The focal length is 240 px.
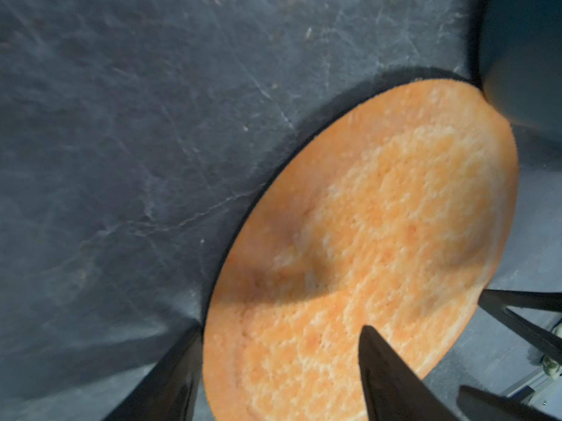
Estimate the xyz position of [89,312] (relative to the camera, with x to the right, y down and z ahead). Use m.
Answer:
(-0.062, 0.031, 0.074)

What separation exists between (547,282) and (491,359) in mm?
101

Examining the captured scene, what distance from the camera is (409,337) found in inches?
5.79

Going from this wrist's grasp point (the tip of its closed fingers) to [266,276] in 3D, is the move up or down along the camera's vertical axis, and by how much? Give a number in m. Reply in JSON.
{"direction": "up", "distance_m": 0.026}

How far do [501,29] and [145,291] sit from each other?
0.159 m

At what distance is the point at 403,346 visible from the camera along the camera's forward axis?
14.7cm

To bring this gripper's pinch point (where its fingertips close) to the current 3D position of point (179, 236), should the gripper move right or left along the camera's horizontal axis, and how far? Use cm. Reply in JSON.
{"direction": "left", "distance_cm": 3.1}

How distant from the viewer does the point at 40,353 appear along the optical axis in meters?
0.071

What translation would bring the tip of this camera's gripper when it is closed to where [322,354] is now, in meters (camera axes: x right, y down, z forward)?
(0.024, 0.016, 0.021)

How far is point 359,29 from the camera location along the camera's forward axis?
0.081m

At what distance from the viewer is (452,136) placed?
0.108 m

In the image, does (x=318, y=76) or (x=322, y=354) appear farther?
(x=322, y=354)

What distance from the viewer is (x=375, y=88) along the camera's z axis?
0.092 meters

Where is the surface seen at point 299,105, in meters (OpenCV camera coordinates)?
(0.006, -0.034, 0.081)

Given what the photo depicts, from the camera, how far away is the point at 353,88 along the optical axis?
8.8cm

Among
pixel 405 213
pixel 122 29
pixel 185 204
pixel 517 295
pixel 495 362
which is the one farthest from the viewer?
pixel 495 362

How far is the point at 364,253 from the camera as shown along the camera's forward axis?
0.107 m

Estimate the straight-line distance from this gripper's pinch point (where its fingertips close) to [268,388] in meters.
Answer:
0.031

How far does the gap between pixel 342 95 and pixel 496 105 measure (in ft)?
0.252

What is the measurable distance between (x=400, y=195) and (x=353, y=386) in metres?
0.106

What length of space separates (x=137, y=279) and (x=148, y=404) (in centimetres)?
3.3

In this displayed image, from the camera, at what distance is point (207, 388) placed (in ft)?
0.318

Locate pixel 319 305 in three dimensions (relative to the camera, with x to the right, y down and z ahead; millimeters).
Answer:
(17, 39, 105)

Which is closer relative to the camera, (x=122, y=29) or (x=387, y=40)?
(x=122, y=29)

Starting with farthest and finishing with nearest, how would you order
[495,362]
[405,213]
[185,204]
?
1. [495,362]
2. [405,213]
3. [185,204]

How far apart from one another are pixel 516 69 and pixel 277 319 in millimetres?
129

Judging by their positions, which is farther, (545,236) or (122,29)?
(545,236)
